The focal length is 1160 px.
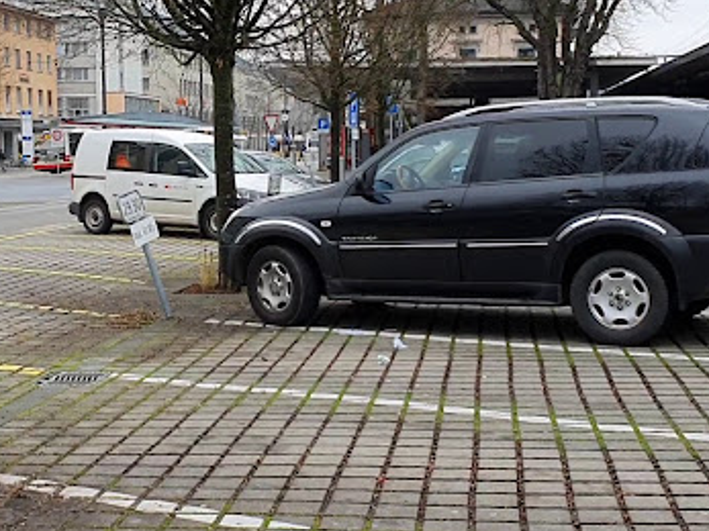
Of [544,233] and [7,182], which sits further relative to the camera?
[7,182]

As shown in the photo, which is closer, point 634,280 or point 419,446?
point 419,446

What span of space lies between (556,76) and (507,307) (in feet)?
102

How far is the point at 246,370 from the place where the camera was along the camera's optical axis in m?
8.02

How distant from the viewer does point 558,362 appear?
322 inches

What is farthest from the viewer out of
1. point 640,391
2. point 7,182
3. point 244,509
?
point 7,182

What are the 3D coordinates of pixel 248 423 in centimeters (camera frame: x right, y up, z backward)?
(-59, -88, -649)

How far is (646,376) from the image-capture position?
7680 mm

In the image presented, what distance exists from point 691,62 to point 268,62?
84.3 ft

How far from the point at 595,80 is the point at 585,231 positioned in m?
51.4

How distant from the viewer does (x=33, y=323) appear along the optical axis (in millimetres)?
10234

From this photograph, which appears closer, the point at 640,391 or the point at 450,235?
the point at 640,391

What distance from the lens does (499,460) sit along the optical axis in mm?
5701

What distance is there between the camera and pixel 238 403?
22.9 feet

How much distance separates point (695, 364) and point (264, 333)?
3.43m

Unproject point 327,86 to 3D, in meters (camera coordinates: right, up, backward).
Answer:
(-0.56, 3.77, -24.37)

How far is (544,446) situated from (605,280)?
9.98 ft

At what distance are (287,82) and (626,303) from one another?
2083 centimetres

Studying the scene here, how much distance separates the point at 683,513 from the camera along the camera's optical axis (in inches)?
191

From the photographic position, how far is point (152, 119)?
53.2 m

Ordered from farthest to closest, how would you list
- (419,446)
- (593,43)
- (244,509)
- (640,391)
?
(593,43) > (640,391) > (419,446) > (244,509)

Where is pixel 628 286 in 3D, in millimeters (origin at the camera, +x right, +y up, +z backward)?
(2040, -159, -8723)

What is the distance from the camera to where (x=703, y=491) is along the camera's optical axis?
5.15 metres
